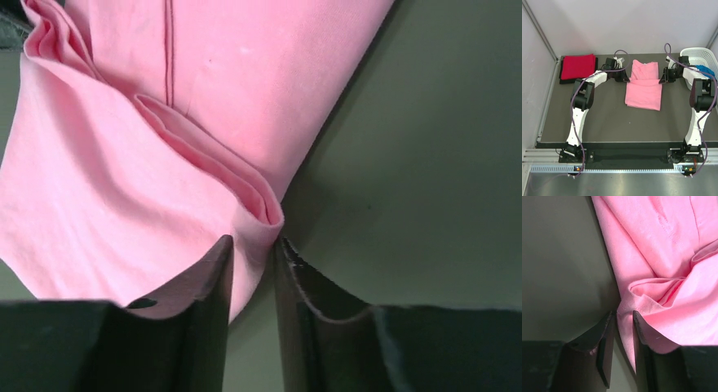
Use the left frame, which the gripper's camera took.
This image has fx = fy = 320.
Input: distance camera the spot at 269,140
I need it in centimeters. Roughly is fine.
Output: Approximately 15 centimeters.
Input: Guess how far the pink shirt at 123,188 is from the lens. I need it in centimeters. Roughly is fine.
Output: 19 centimeters or so.
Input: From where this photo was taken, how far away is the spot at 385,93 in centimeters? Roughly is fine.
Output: Depth: 14 centimeters.
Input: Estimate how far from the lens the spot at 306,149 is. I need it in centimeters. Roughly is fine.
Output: 15 centimeters, roughly.
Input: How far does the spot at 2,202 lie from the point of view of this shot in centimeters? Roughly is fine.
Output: 27 centimeters, roughly.
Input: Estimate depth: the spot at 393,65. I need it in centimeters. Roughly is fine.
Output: Close to 13 centimeters.
